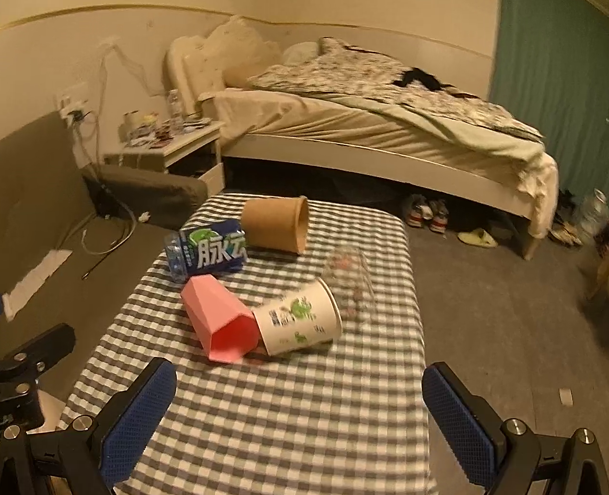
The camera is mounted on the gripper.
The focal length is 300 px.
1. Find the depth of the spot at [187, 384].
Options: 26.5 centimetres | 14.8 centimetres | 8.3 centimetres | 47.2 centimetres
26.5 centimetres
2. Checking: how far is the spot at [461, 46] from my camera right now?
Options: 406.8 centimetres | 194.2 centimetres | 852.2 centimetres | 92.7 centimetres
194.2 centimetres
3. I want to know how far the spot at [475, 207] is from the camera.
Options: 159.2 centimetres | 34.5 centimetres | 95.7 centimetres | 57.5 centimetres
159.2 centimetres
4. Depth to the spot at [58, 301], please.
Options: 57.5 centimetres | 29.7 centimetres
57.5 centimetres
